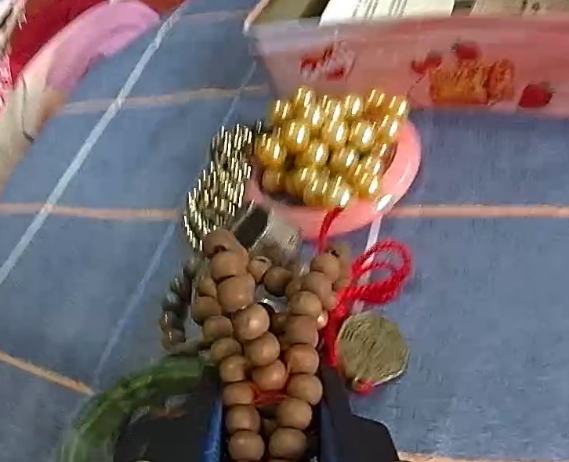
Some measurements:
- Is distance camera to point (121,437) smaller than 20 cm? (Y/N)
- Y
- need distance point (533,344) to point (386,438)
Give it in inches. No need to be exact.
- 3 in
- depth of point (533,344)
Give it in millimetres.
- 127 mm
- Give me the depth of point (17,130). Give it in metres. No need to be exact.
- 0.65 m
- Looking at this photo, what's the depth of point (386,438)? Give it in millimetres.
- 88 mm
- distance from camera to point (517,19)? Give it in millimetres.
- 154 mm
